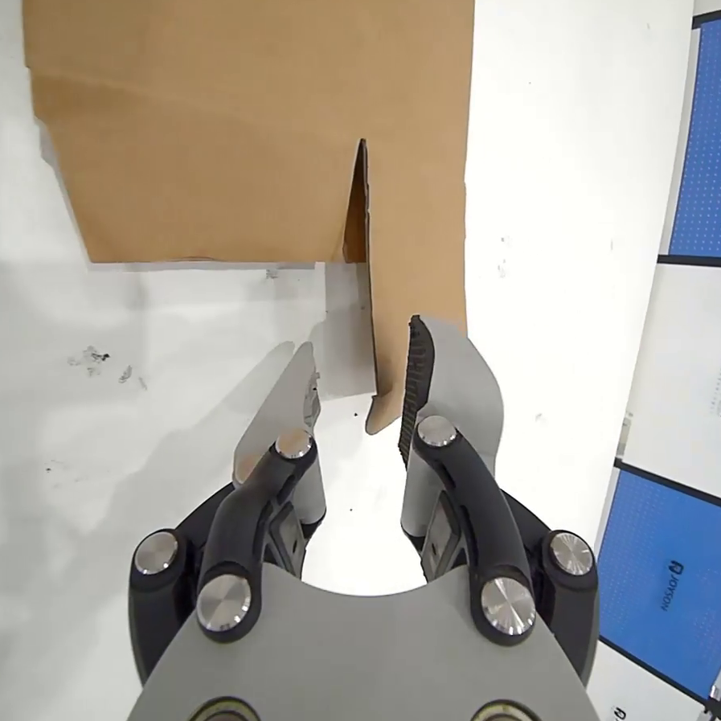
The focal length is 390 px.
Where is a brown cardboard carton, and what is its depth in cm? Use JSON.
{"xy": [216, 77], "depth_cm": 10.9}
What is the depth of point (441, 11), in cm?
15.6
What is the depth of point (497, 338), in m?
0.230
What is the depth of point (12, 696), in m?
0.104
